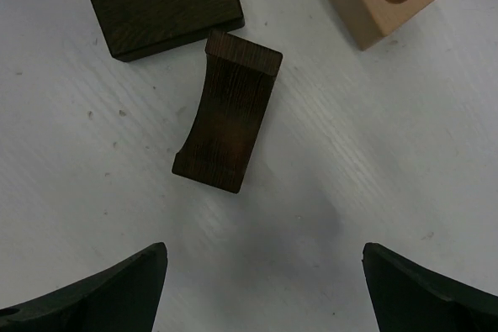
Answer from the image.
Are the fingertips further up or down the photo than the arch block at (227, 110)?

In the photo, the fingertips appear further down.

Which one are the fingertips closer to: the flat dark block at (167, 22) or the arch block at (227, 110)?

It would be the arch block.

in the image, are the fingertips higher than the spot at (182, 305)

Yes.

